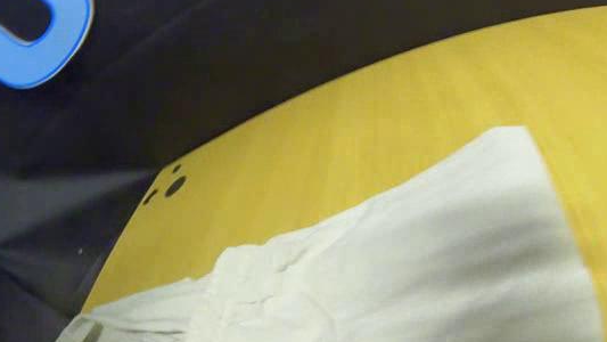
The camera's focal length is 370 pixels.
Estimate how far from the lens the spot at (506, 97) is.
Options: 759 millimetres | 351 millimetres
351 millimetres

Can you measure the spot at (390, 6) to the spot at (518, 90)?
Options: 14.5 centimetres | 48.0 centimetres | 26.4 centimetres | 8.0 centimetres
26.4 centimetres

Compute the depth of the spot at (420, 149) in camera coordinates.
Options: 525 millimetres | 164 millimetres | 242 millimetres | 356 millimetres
356 millimetres

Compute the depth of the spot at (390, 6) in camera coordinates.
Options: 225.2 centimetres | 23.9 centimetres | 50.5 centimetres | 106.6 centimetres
50.5 centimetres

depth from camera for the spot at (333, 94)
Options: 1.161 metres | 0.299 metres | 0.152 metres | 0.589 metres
0.589 metres

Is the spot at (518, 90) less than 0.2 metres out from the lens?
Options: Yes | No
No

